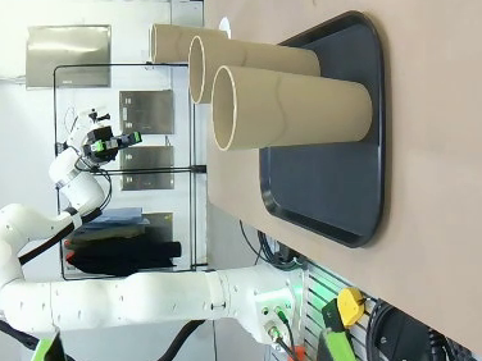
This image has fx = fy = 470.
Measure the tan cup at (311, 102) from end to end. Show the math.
Physical size ≈ 17.0 cm
Edge pixels: (211, 109), (369, 99)
Apparent size = √((369 - 211)² + (109 - 99)²) = 158 px
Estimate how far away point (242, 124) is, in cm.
42.6
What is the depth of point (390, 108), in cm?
43.2
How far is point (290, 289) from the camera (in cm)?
98.4
